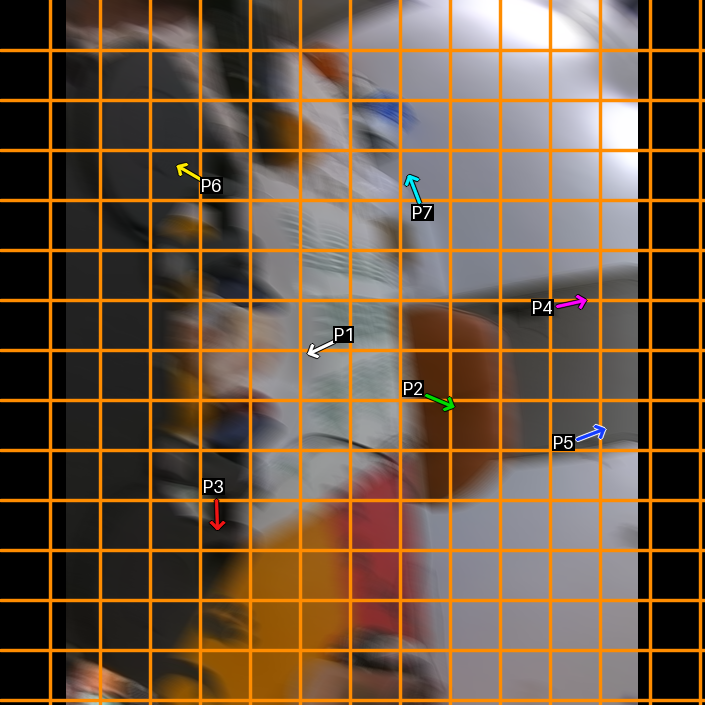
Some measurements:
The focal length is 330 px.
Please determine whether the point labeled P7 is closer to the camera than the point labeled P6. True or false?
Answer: False.
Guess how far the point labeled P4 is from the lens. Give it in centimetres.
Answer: 130.6 cm.
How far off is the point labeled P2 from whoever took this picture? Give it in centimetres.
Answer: 77.0 cm.
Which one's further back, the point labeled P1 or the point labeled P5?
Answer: The point labeled P5.
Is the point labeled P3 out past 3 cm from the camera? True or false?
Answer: True.
